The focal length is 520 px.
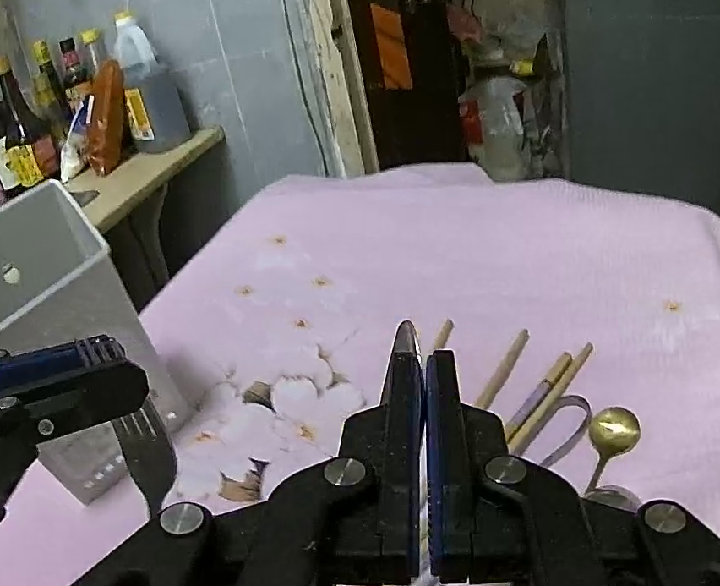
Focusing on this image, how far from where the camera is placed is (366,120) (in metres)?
0.834

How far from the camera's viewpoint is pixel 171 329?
1.360 feet

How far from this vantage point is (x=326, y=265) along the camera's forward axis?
1.435 ft

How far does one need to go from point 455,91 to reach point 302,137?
83.4cm

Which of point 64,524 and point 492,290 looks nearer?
point 64,524

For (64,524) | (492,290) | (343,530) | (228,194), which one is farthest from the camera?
(228,194)

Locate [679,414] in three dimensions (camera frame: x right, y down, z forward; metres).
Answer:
(0.181, 0.075, 0.254)

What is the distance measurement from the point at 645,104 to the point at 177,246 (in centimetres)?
104.5

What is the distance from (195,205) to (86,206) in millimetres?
316

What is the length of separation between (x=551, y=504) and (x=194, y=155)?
2.765 ft

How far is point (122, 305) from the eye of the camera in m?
0.284

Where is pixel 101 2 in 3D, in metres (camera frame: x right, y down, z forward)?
(-0.505, -0.523, 0.785)

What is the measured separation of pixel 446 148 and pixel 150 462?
1.540m

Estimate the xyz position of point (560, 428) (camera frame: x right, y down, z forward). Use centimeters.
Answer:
(11.1, 7.9, 27.4)

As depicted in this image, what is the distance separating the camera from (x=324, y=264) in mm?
438

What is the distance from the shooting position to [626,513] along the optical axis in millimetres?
71

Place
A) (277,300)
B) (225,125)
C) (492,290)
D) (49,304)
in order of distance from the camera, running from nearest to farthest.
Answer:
(49,304), (492,290), (277,300), (225,125)

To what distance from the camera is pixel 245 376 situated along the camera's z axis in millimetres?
363

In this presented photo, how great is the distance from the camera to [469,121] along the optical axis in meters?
1.577

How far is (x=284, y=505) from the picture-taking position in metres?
0.075

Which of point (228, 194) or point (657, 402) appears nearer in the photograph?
point (657, 402)

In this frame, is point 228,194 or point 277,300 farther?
point 228,194

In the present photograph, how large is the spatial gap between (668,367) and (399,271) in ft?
0.711
